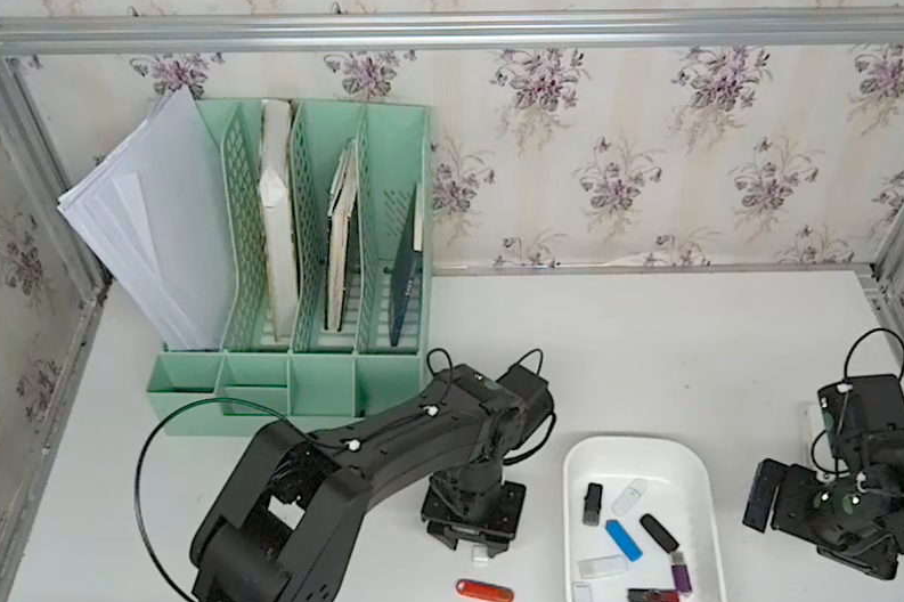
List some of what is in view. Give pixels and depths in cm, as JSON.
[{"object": "white paper stack", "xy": [154, 209], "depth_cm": 96.5}, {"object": "beige notebook in organizer", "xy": [341, 254], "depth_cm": 104.3}, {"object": "white book in organizer", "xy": [275, 188], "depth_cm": 94.0}]
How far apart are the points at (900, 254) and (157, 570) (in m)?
1.141
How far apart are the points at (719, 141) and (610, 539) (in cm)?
55.6
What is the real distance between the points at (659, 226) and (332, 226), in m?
0.501
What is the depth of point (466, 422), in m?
0.691
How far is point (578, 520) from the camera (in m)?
0.970
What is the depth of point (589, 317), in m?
1.236
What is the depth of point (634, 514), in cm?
97.5
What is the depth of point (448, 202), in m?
1.192
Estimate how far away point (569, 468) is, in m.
0.954
